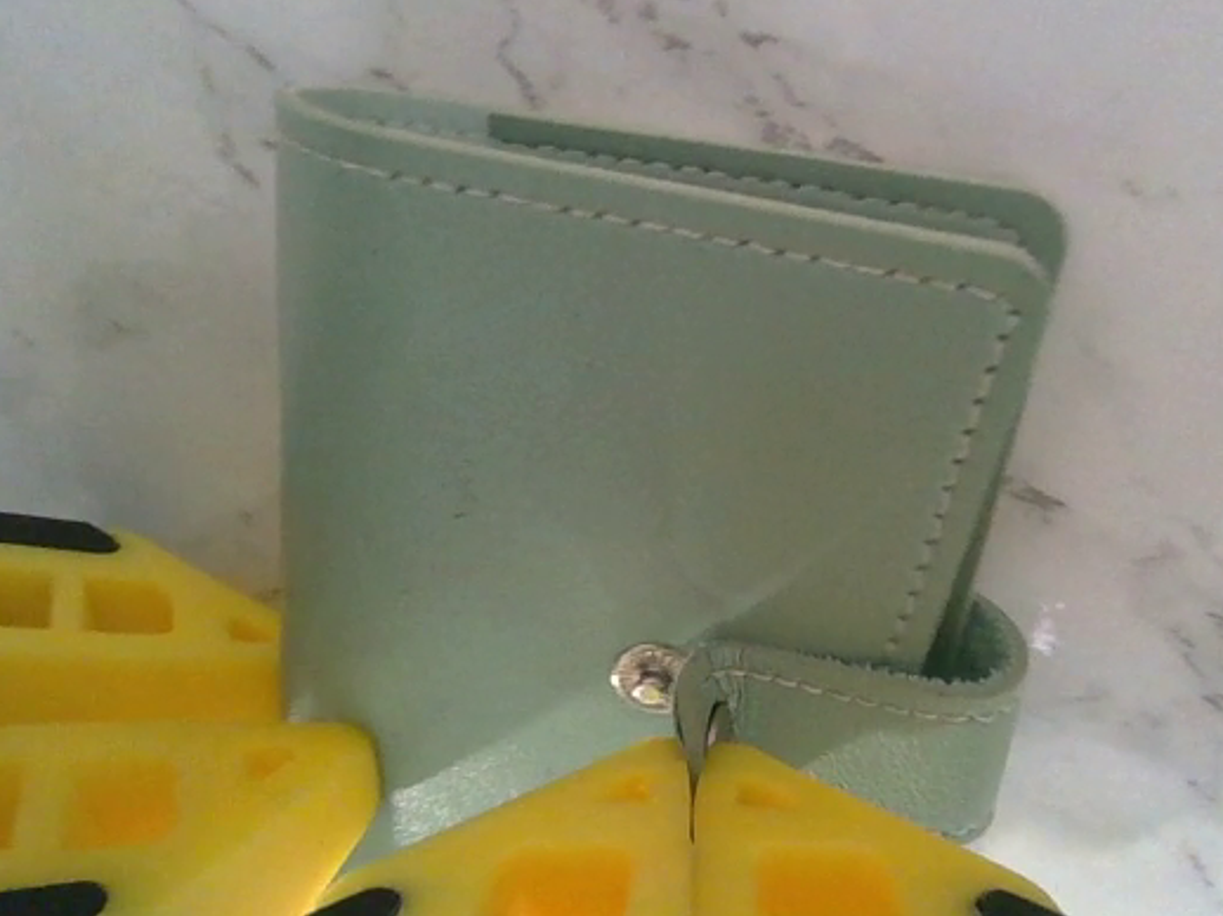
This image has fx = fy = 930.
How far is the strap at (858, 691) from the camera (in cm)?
9.2
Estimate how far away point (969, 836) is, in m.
0.102
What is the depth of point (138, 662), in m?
0.109
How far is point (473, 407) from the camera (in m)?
0.093
